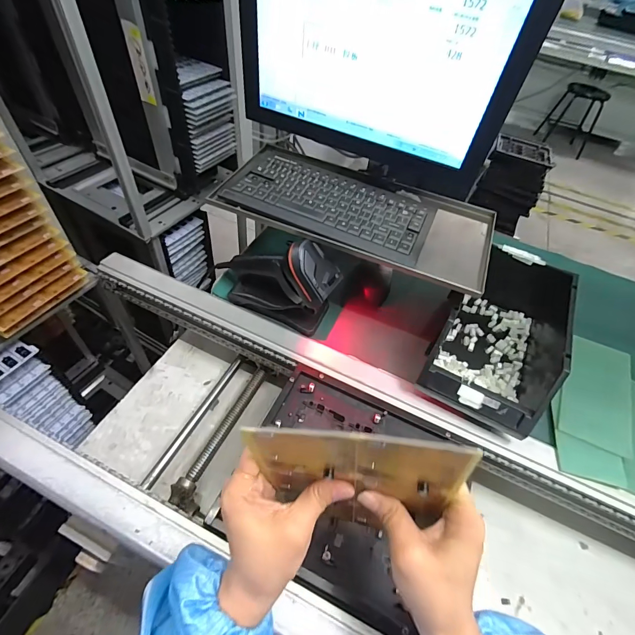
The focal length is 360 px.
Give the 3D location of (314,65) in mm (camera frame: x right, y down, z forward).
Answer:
(-4, -321, 455)

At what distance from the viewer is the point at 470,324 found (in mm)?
598

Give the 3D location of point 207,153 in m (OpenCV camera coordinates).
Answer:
(-0.220, -0.329, 0.718)

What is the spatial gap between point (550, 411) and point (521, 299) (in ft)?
0.665

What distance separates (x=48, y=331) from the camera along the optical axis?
1.072 m

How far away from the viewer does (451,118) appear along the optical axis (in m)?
0.436

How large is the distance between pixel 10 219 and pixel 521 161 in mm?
1762

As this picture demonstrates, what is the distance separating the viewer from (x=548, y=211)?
2105 millimetres

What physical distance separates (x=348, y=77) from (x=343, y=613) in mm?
604

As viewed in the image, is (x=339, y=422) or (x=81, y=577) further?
(x=81, y=577)

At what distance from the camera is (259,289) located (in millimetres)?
573

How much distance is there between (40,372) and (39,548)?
486mm

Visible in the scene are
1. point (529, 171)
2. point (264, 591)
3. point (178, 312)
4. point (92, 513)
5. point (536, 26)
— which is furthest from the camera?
point (529, 171)

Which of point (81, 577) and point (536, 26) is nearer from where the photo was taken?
point (536, 26)

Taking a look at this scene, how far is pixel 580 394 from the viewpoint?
51.3 cm

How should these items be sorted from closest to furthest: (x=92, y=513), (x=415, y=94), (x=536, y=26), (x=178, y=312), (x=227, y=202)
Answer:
(x=536, y=26) → (x=92, y=513) → (x=415, y=94) → (x=227, y=202) → (x=178, y=312)

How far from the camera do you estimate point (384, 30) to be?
399 millimetres

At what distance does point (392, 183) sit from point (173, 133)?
1.427 ft

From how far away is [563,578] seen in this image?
0.485 m

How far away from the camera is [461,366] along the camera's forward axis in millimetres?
543

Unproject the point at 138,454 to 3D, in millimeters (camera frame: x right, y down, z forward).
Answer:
(-267, 204, 533)

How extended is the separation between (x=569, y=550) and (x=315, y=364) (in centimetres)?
44.7

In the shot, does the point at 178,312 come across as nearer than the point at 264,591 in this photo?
No
